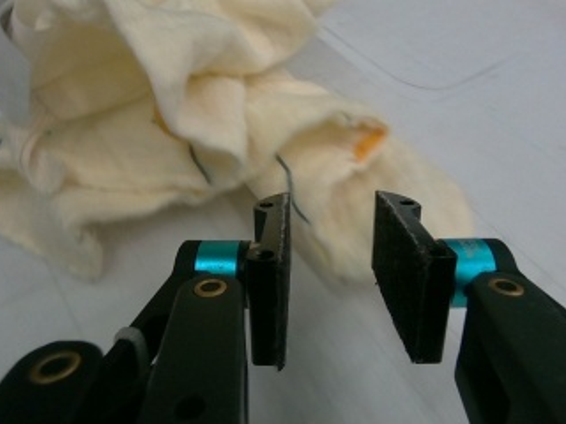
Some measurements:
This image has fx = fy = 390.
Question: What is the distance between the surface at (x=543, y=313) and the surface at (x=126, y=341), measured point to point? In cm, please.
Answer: 6.7

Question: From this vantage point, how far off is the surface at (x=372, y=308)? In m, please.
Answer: 0.127

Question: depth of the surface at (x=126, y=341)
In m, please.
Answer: 0.061

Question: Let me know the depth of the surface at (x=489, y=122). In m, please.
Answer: 0.189

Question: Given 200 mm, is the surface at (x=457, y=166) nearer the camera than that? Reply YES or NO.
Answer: YES

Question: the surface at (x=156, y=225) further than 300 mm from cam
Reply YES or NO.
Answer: NO

